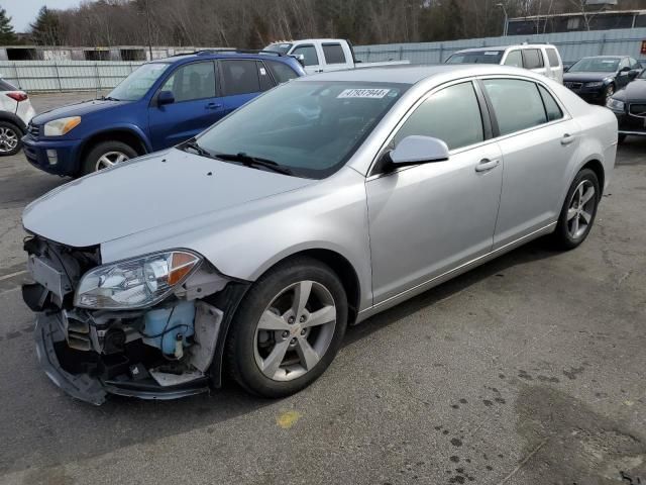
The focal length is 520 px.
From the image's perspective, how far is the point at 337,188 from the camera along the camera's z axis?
2797 mm

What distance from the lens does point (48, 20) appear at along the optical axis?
242 feet

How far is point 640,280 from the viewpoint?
13.8 ft

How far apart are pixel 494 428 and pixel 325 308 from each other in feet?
3.36

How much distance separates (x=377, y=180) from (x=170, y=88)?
5180 mm

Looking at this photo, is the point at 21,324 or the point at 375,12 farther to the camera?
the point at 375,12

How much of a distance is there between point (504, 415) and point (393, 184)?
4.46 feet

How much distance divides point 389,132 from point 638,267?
9.32ft

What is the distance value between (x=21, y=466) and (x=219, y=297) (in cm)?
114

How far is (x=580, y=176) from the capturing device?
448 centimetres

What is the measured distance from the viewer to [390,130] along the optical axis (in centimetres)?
304

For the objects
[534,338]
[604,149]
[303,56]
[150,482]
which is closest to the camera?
[150,482]

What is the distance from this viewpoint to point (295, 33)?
220 feet

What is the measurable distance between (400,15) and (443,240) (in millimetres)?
65153

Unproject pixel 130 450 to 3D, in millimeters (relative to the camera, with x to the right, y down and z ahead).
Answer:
(-892, 962, 2422)

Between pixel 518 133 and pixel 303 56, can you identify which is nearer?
pixel 518 133

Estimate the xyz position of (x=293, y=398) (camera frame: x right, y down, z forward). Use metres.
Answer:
(-0.16, 0.83, 2.79)

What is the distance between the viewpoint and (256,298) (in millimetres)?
2482

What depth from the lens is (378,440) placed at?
2479 mm

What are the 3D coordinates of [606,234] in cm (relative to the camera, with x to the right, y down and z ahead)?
(285, -8, 525)

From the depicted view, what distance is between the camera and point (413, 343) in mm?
3311

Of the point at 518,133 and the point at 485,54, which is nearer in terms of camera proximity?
the point at 518,133

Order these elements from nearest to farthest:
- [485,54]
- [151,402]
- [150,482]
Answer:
[150,482] → [151,402] → [485,54]
